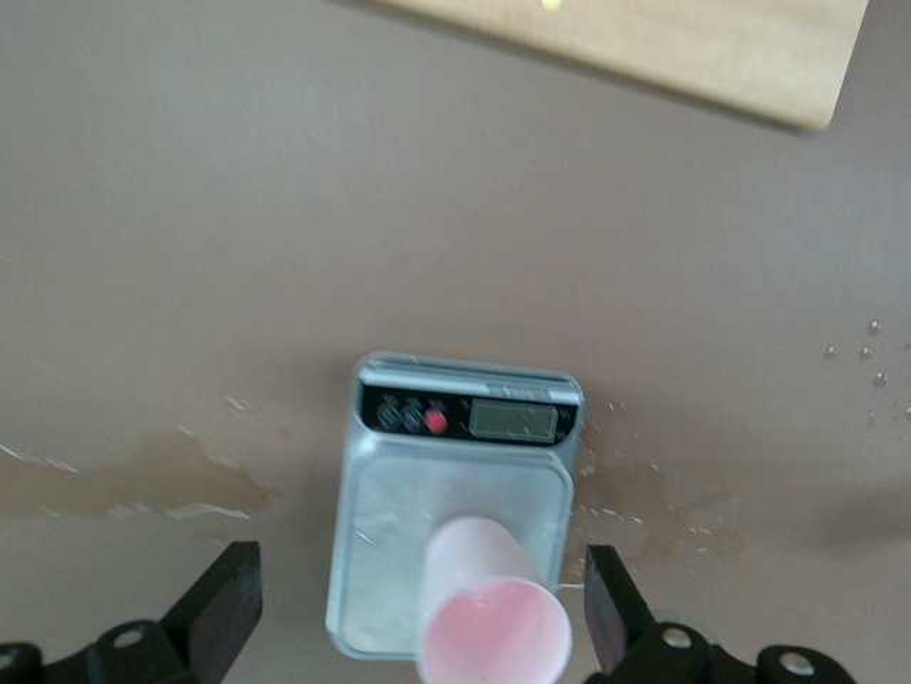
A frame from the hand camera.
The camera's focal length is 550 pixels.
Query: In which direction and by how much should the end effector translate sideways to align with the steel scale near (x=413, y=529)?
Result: 1.9 centimetres to the left
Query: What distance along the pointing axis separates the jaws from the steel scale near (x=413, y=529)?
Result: 17.8 centimetres
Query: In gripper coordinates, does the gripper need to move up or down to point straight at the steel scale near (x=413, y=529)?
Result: down
